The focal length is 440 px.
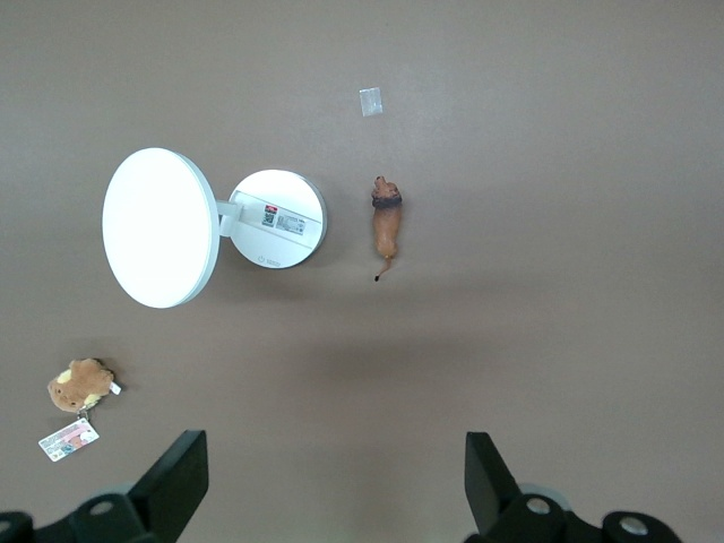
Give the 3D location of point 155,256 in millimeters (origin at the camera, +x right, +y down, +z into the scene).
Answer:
(-157, -15, 326)

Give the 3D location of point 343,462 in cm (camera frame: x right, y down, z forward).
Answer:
(-3.1, 25.9, 61.0)

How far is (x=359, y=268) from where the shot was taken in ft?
1.828

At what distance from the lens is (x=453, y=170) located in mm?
527

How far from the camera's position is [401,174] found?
53.2 cm

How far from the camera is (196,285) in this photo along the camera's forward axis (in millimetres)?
314

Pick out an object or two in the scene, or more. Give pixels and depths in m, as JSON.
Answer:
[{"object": "paper tag", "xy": [69, 438], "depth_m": 0.626}, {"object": "disc stand", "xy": [278, 217], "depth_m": 0.525}, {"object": "fluffy tan plush toy", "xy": [78, 384], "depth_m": 0.583}]

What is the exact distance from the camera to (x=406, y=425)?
23.36 inches

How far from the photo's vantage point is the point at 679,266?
0.531 metres

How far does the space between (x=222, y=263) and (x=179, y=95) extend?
210 millimetres

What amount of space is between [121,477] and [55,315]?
25.6 centimetres

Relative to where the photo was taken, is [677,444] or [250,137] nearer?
[250,137]

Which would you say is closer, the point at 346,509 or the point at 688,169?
the point at 688,169

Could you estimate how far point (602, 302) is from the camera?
21.46 inches

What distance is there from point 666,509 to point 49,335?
880mm

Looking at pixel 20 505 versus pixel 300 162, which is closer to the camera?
pixel 300 162

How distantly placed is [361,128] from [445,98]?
0.104m

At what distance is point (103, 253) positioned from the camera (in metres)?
0.575
